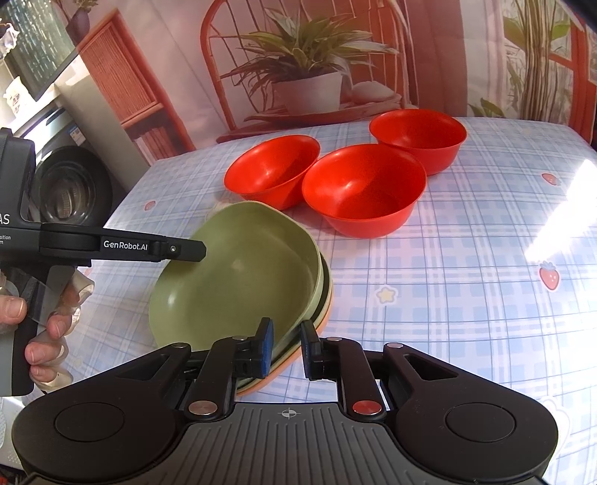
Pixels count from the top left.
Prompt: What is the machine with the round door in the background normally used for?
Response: It is normally used for washing clothes.

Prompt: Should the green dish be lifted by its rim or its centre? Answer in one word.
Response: Rim

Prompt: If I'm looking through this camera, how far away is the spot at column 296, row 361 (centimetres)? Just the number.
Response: 20.7

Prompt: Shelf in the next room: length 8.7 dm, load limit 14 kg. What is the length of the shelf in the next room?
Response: 8.7 dm

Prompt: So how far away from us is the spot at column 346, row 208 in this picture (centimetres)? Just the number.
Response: 28.6

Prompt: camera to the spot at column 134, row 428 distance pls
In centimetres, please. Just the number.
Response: 4.5

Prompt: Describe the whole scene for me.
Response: A table with a checked cloth holds three red bowls and a stack of dishes with a green one on top. A hand on the left holds a black gripper that touches the green dish, and another black gripper is at the bottom of the view. Behind the table are a picture of a potted plant on a chair and a front-loading machine with a round door.

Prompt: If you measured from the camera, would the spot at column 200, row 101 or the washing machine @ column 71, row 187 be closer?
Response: spot at column 200, row 101

